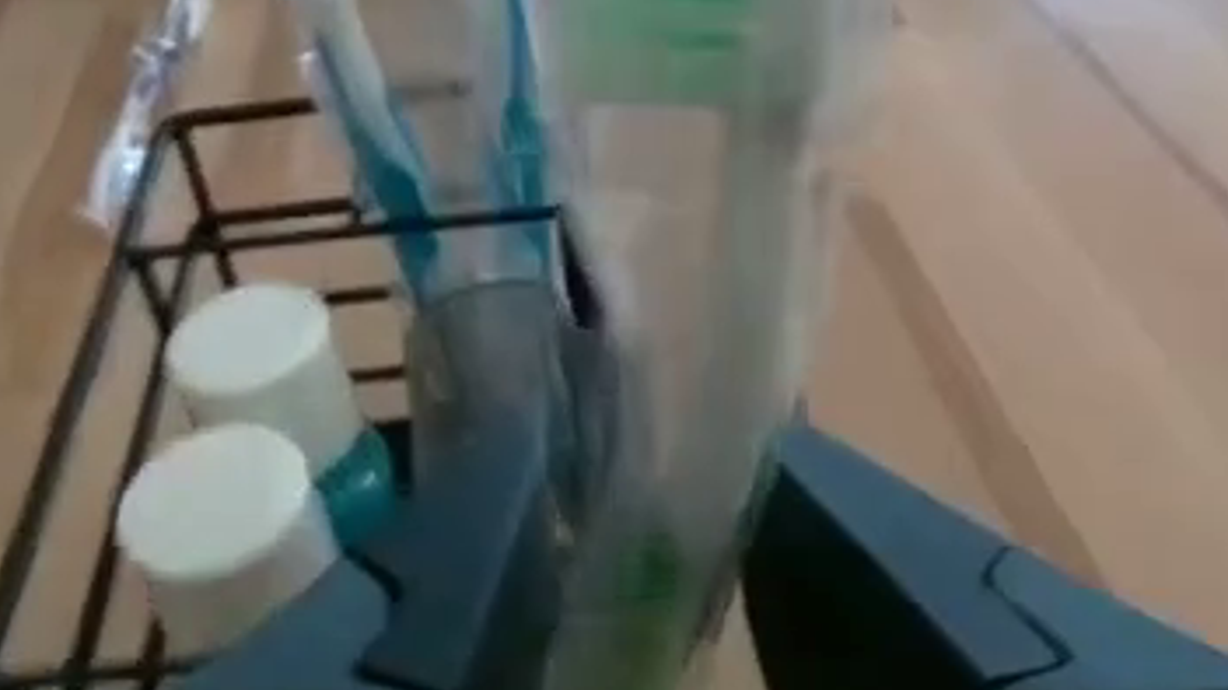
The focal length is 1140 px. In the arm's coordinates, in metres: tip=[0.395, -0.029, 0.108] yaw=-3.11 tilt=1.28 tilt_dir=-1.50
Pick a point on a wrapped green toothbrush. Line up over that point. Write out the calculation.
Wrapped green toothbrush: pixel (694, 68)
Spot straight below the gripper: (660, 462)
Gap right in the image ≈ 0.005 m
Gap up in the image ≈ 0.003 m
Image right, in the arm's axes = (cos(yaw), sin(yaw)) = (cos(-3.11), sin(-3.11)) = (-1.000, -0.032)
Image up, in the arm's axes = (-sin(yaw), cos(yaw)) = (0.032, -1.000)
Move = gap right · image right + gap up · image up = 0.005 · (-1.000, -0.032) + 0.003 · (0.032, -1.000) = (-0.005, -0.003) m
New position = tip + move = (0.395, -0.029) + (-0.005, -0.003) = (0.390, -0.032) m
Length of the move = √((-0.005)² + (-0.003)²) = 0.006 m
Lined up before moving (within 0.02 m)? 0.006 < 0.02, so yes
